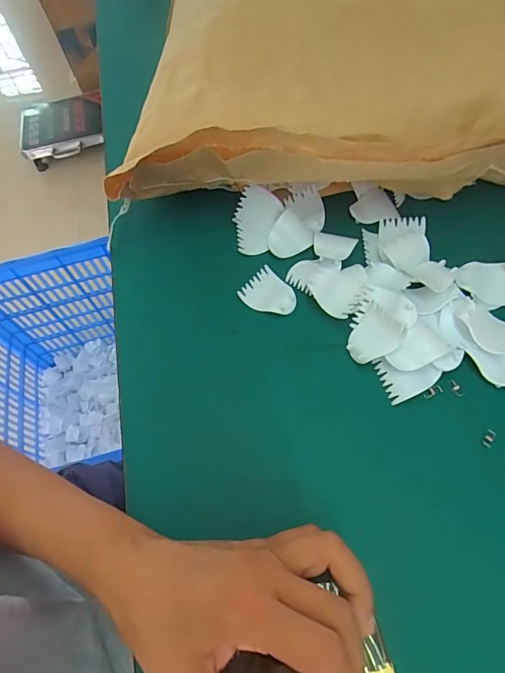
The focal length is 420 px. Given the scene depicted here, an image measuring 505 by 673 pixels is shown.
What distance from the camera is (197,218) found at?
0.40 meters

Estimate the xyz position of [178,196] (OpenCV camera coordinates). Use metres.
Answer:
(-0.074, -0.139, 0.417)

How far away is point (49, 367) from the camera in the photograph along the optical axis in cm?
111.0

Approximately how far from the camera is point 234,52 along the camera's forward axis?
400 millimetres

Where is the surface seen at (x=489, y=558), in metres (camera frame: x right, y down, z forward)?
(0.152, 0.143, 0.270)

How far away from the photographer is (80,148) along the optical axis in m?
1.44

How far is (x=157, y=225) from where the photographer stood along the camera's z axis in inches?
15.99

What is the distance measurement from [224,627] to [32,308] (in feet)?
3.03

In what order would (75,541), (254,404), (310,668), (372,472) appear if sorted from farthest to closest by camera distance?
(254,404), (372,472), (75,541), (310,668)

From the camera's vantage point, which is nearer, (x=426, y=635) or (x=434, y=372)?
(x=426, y=635)

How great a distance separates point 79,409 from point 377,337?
90.4 centimetres

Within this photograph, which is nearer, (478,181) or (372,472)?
(372,472)

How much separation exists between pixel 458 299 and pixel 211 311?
8.02 inches

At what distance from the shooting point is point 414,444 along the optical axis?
1.006 ft

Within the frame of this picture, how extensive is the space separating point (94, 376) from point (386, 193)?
2.917 ft

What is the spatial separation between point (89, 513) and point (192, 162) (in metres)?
0.28

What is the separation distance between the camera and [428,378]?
316mm

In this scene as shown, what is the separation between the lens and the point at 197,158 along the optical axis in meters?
0.35

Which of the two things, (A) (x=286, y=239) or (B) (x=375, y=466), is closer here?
(B) (x=375, y=466)

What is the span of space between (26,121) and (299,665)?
1911 millimetres

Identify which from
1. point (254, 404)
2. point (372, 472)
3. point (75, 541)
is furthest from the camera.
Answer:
point (254, 404)

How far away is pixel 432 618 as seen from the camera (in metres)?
0.27

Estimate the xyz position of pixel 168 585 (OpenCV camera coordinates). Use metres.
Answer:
(-0.045, 0.133, 0.224)
